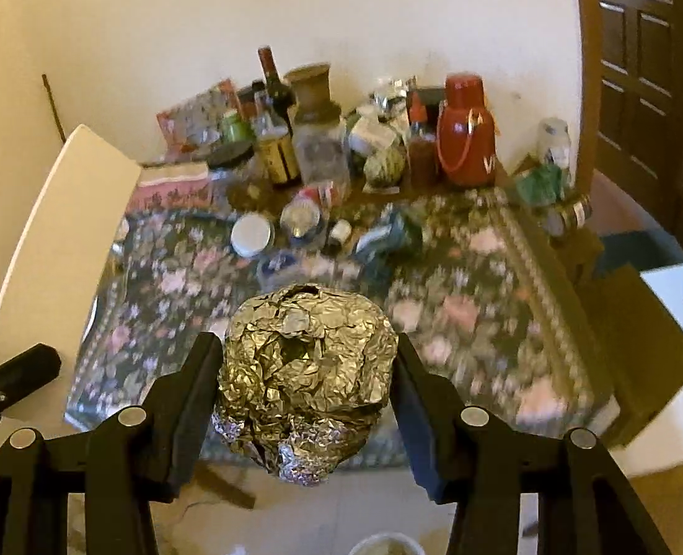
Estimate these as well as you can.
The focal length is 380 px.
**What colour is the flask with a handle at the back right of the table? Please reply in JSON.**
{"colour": "red"}

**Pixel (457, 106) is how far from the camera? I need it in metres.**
0.558

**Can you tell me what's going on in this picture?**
A black two-fingered gripper holds a crumpled ball of foil in front of a cloth-covered table with bottles, jars and other household items along the back.

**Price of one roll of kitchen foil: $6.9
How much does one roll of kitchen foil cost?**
$6.9

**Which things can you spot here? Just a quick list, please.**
Foil ball, gripper, table, patterned cloth, bottles, jars, flask, door

